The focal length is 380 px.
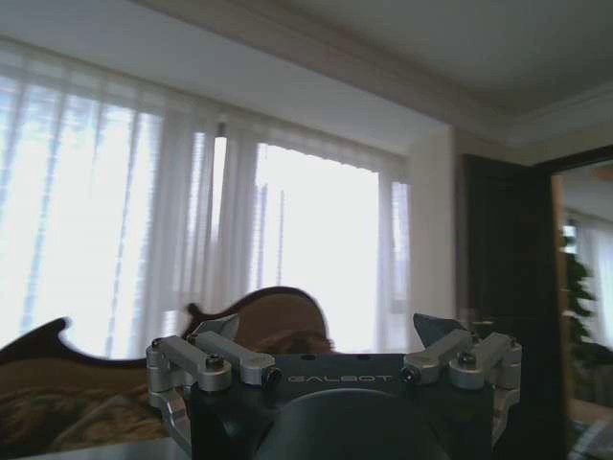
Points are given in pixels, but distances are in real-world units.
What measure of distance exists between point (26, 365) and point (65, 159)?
3.852 ft

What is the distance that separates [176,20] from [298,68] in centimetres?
62.3

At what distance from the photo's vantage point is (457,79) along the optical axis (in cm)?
244.2

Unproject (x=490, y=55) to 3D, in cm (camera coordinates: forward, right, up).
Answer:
(216.7, 105.6, 103.0)

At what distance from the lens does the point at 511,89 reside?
2513 mm

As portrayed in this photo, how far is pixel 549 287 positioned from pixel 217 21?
8.508 ft

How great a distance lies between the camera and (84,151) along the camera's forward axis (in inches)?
85.47

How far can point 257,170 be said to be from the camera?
2.755m

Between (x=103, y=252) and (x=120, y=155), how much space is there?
589mm

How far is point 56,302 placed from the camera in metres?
2.025

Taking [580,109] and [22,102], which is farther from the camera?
[580,109]

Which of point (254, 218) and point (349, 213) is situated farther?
point (349, 213)

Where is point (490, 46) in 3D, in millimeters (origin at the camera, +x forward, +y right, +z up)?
(2089, 1019, 1041)

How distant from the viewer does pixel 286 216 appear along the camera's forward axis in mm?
2835

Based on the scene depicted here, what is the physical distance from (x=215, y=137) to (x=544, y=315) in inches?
99.87

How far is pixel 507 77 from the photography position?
2377mm

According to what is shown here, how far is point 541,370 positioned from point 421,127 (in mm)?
1792

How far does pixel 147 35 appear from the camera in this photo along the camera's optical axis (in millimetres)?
1795

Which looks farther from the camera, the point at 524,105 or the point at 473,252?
the point at 524,105

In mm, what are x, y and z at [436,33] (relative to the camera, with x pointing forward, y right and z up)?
(2011, 687, 1073)

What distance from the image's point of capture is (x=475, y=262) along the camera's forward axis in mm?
2347

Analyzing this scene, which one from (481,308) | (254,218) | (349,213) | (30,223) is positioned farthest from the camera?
(349,213)

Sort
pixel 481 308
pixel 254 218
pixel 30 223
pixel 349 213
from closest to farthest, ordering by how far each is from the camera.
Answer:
1. pixel 30 223
2. pixel 481 308
3. pixel 254 218
4. pixel 349 213
